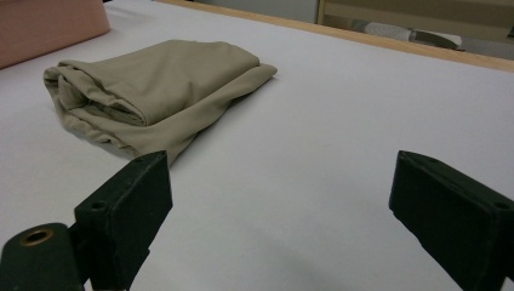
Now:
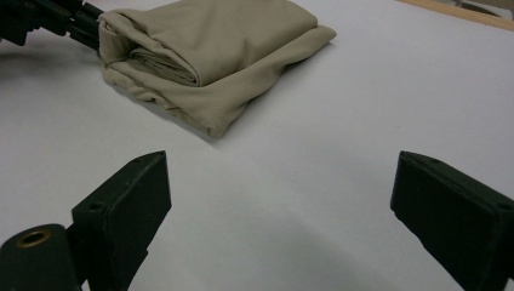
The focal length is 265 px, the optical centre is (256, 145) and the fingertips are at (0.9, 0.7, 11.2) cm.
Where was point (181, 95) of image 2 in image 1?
[131, 134]
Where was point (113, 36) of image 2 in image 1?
[70, 86]
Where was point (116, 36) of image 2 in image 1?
[74, 87]
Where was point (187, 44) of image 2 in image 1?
[137, 91]
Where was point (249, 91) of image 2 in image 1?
[192, 126]
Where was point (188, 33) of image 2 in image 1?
[140, 81]
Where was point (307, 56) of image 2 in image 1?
[250, 91]
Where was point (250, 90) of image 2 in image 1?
[193, 125]
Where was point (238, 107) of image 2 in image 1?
[183, 141]
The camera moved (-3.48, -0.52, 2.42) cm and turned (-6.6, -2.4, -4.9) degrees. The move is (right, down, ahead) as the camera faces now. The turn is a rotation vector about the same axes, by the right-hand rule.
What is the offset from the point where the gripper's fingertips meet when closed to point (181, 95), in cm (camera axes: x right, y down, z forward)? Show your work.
Match in image 1: (131, 134)
Lens distortion: small
Without the rotation = (131, 134) rotated by (6.6, 2.4, 4.9) degrees = (145, 93)
Parallax in x = 145 - 181 = -36 px
Pixels from centre = 145 - 256 = -111 px
Depth = (focal length · move right - pixels from centre · move ahead) / parallax = (265 · (-3.48) - (-111) · 2.42) / (-36) = (-922.2 - (-268.62)) / (-36) = -653.58 / (-36) = 18.2 cm
Right of the camera = (x - centre x) · depth / focal length = (181 - 256) · 18.2 / 265 = -5.2 cm
Down from the camera = (y - centre y) · depth / focal length = (95 - 145) · 18.2 / 265 = -3.4 cm
Offset = (right, down, depth) - fingertips = (-5.2, -3.4, 18.2) - (0.9, 0.7, 11.2) = (-6.1, -4.1, 7.0) cm
If I closed now, would that point be between the fingertips? no
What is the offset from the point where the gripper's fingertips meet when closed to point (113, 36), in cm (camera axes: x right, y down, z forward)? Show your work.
Match in image 1: (70, 86)
Lens distortion: small
Without the rotation = (70, 86) rotated by (6.6, 2.4, 4.9) degrees = (87, 40)
Parallax in x = 87 - 113 = -26 px
Pixels from centre = 87 - 256 = -169 px
Depth = (focal length · move right - pixels from centre · move ahead) / parallax = (265 · (-3.48) - (-169) · 2.42) / (-26) = (-922.2 - (-408.98)) / (-26) = -513.22 / (-26) = 19.7 cm
Right of the camera ≈ -10.8 cm
Down from the camera ≈ -8.1 cm
Offset = (right, down, depth) - fingertips = (-10.8, -8.1, 19.7) - (0.9, 0.7, 11.2) = (-11.7, -8.8, 8.5) cm
If I closed now, would that point be between the fingertips? no
